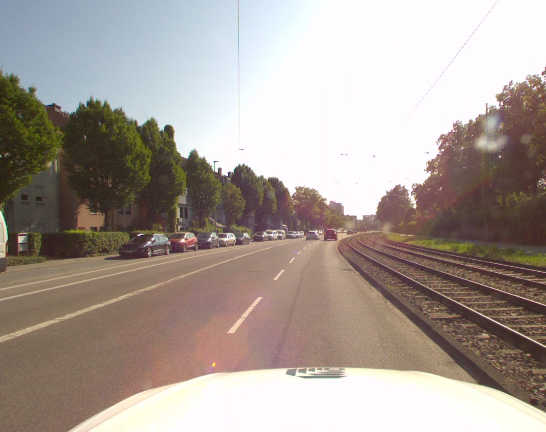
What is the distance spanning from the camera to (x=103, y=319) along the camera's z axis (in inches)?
263

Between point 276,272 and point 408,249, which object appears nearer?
point 276,272

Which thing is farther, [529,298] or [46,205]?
[46,205]

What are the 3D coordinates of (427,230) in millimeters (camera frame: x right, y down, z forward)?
(26644, 2396, 59446)

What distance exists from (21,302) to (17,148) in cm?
1171

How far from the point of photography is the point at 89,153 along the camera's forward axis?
1018 inches

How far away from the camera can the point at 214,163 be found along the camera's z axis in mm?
45877

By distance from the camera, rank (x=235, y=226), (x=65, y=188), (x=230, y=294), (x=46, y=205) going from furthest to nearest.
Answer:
(x=235, y=226) → (x=65, y=188) → (x=46, y=205) → (x=230, y=294)

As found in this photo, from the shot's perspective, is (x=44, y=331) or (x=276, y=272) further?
(x=276, y=272)

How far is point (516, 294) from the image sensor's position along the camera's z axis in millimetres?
7075

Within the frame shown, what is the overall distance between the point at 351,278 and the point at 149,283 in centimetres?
606

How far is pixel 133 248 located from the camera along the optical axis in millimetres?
22939

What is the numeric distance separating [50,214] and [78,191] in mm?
4512

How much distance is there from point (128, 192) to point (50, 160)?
9358mm

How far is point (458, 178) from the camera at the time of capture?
4265 centimetres

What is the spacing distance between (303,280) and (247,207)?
51.5 m

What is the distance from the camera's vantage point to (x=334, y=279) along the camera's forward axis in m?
10.9

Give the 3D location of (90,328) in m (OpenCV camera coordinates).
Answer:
(-2.85, 1.77, 6.02)

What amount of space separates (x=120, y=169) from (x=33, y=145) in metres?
7.79

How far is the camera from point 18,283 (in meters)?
13.5

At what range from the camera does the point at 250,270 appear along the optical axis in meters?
13.8

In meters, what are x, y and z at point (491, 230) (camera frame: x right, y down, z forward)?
(19.70, 1.28, 30.63)

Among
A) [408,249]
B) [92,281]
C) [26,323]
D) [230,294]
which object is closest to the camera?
[26,323]
